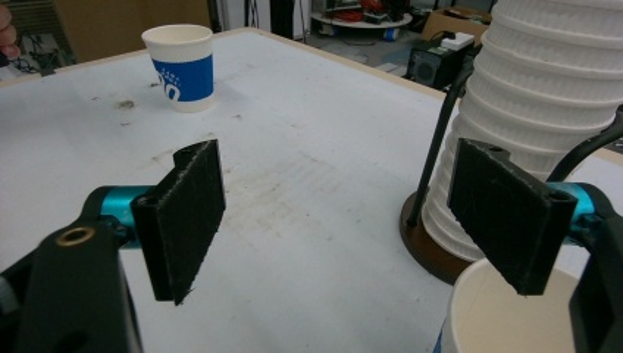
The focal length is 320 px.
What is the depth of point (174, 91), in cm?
40.1
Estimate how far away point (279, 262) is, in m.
0.244
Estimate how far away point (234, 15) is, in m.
1.957
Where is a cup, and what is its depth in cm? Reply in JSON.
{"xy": [193, 62], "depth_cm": 38.4}
